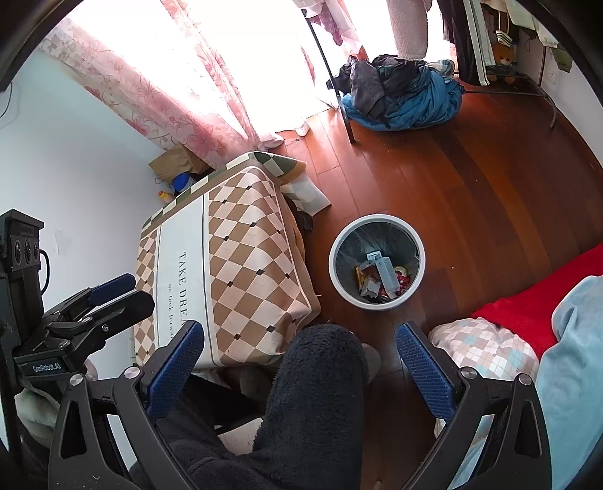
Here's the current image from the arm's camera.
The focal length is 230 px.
1. For this photo, is pixel column 449, row 349 or the white round trash bin at pixel column 377, row 261 closer to the camera?
Pixel column 449, row 349
2. Depth of the checkered tablecloth at pixel column 234, row 271 from the viewer? I need it in cm.
50.6 centimetres
3. Compare the depth of pixel column 177, row 286 and pixel column 395, row 181. Which is farther?
Pixel column 395, row 181
4. Say the depth of pixel column 219, row 206. I need it in cm.
60.0 centimetres
5. If I'm looking through this camera, how far away is pixel column 339, row 289? I need it in cm.
56.9 centimetres
6. How far apart, point to point, are pixel column 395, row 181 and the white round trash bin at pixel column 377, row 261? I need it in cm.
40.3 centimetres
